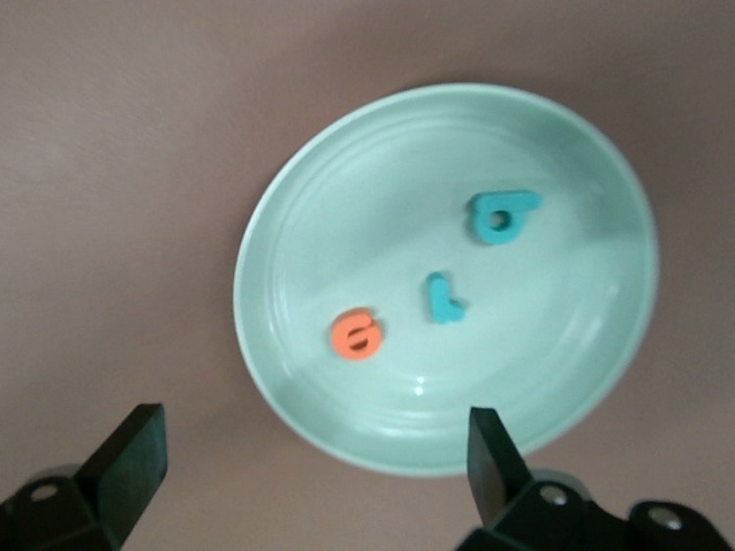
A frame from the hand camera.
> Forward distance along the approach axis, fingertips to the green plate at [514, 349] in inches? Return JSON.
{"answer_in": 4.4}
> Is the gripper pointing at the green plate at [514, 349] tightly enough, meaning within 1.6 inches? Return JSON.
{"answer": false}
